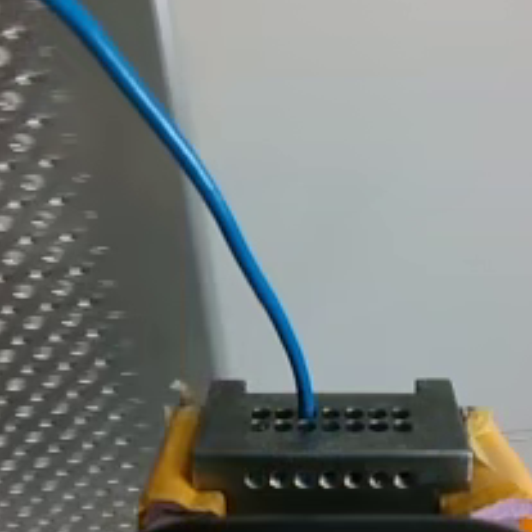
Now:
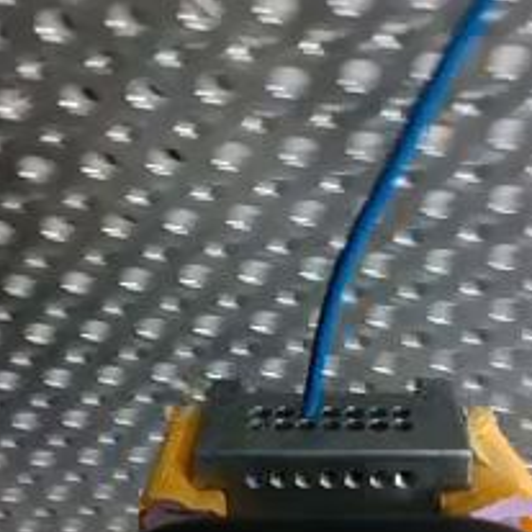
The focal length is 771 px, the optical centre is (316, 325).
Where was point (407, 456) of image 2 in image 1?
moved
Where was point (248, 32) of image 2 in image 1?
out of view
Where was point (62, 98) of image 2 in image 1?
out of view
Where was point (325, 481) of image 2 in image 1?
moved
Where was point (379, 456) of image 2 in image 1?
moved
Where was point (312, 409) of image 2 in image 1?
on the gripper
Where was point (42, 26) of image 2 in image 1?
out of view
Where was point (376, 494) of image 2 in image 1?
moved
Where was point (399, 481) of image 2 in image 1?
moved
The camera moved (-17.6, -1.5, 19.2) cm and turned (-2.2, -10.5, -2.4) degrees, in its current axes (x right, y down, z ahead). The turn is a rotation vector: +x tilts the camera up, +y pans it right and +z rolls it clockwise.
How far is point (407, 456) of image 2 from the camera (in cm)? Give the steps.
Same point in image 1: it moved, so can't triangulate
Depth by eye ≈ 11.2 cm
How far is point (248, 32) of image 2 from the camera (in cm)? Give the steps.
Same point in image 1: out of view, so can't triangulate
Depth by eye ≈ 20.7 cm
